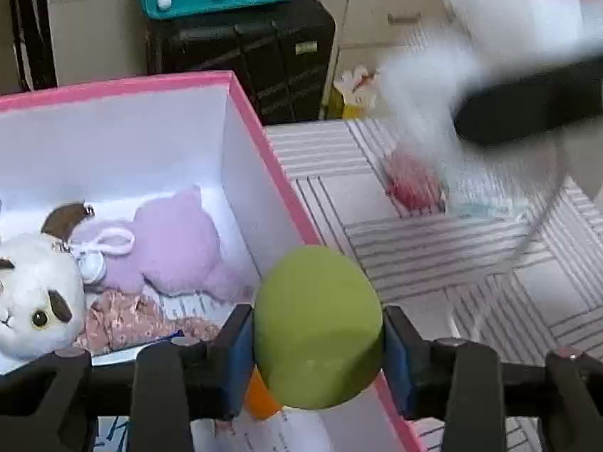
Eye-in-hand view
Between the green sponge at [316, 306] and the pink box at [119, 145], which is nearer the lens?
The nearer one is the green sponge.
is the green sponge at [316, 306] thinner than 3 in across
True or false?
true
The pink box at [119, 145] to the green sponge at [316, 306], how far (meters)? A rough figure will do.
Roughly 0.28 m in a straight line.
